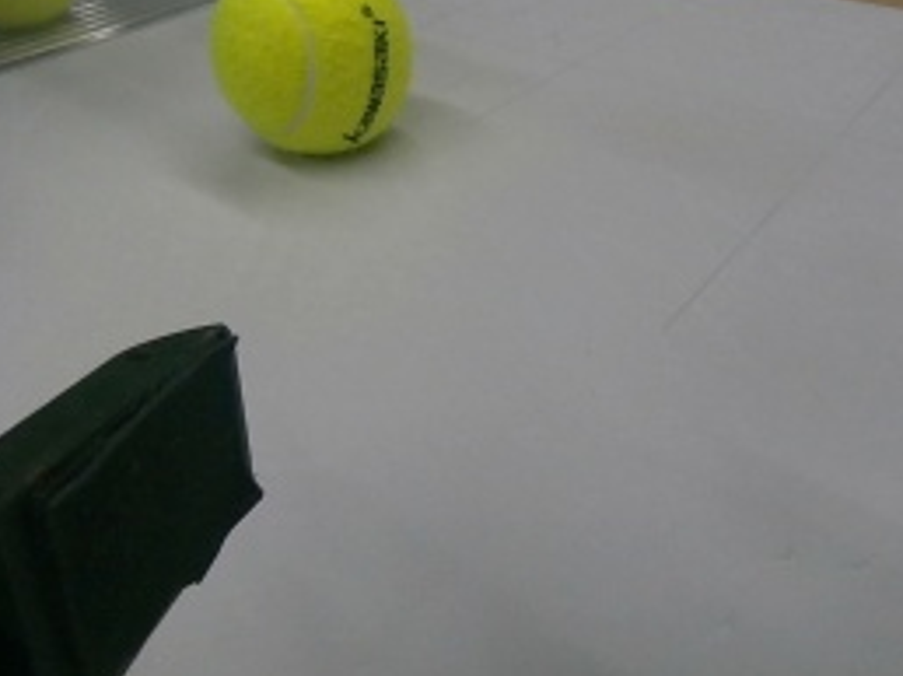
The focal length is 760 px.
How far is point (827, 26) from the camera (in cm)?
36.1
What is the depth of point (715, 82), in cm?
31.4
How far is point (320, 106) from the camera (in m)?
0.24
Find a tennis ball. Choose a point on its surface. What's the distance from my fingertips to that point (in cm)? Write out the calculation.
Where the fingertips would meet: at (611, 387), depth ~ 11.2 cm
Tennis ball: at (313, 43), depth ~ 22.9 cm
Ahead = object depth - fingertip depth = 22.9 - 11.2 = 11.7 cm
Right of the fingertips ~ -8.1 cm
Down from the fingertips ~ -9.5 cm
Distance = sqrt(ahead**2 + right**2 + down**2) = sqrt(11.7**2 + (-8.1)**2 + (-9.5)**2) = 17.1 cm
